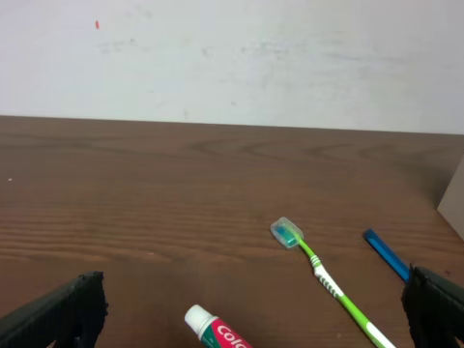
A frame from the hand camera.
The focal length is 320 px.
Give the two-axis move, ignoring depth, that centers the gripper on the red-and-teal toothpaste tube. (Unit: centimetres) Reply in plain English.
Getting the TCP in line with the red-and-teal toothpaste tube takes 2.2 centimetres left and 13.4 centimetres down.
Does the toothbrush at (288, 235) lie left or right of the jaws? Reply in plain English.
Measured against the claw, the toothbrush at (288, 235) lies right.
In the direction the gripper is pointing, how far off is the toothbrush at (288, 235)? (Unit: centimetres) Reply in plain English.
The forward distance from the fingertips along the gripper's pointing direction to the toothbrush at (288, 235) is 20.7 centimetres.
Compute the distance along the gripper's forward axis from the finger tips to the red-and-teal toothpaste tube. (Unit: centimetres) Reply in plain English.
The fingertips would come level with the red-and-teal toothpaste tube after a forward move of 8.8 centimetres.
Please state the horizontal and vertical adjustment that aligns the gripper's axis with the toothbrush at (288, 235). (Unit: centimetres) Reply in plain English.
The sideways and vertical offset from the gripper's axis to the toothbrush at (288, 235) is 4.3 centimetres right and 13.7 centimetres down.
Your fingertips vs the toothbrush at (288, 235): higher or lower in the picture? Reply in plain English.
In the picture, the fingertips appear lower than the toothbrush at (288, 235).
